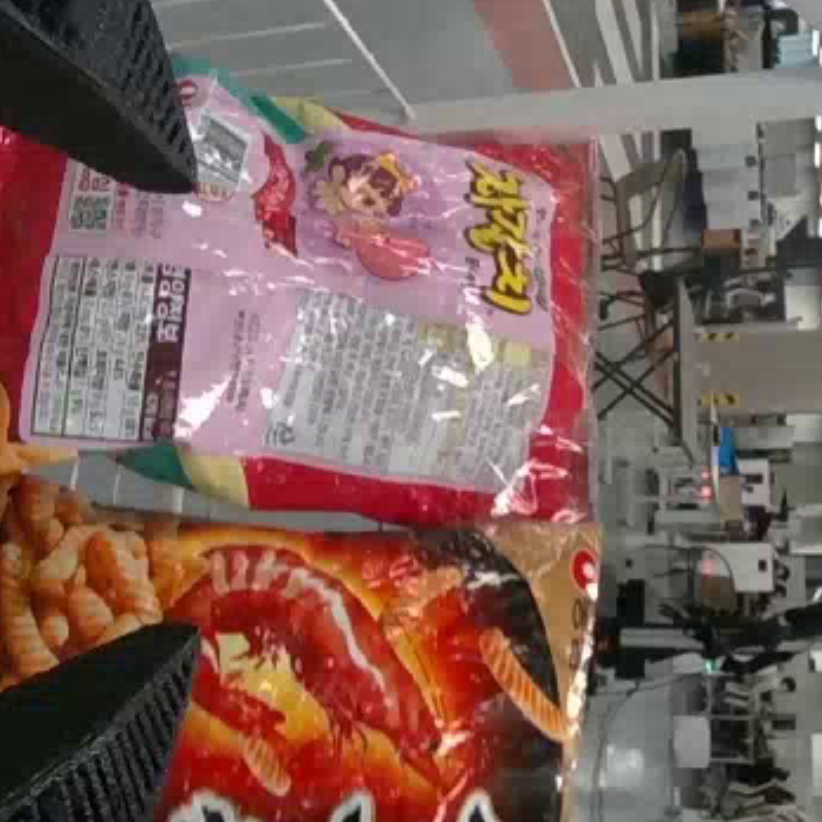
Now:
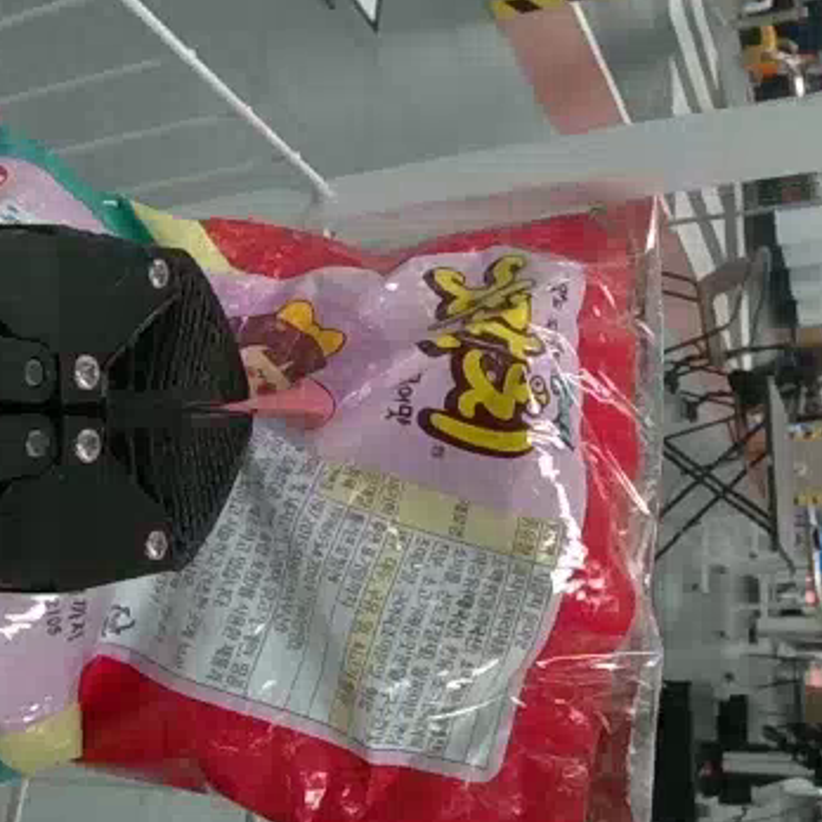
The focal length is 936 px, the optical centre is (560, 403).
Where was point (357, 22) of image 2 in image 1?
out of view
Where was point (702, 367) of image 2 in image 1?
[615, 266]
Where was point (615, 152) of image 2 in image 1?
[619, 100]
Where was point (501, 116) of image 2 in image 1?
[429, 5]
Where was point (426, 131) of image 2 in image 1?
[355, 16]
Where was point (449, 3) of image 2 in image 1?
out of view
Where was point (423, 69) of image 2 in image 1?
out of view
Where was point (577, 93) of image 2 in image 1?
out of view
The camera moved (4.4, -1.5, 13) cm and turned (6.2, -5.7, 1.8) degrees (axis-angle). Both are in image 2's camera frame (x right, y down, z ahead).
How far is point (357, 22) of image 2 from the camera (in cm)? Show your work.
In image 1: out of view, so can't triangulate
Depth by eye ≈ 248.6 cm
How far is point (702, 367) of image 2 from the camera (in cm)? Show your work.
In image 1: (615, 266)
Lens distortion: small
Corrected for the turn = (615, 266) rotated by (-6.2, 5.7, -1.8) degrees = (706, 364)
Shift in x = 706 - 702 = 4 px, too small to triangulate
Depth by eye ≈ 505.0 cm
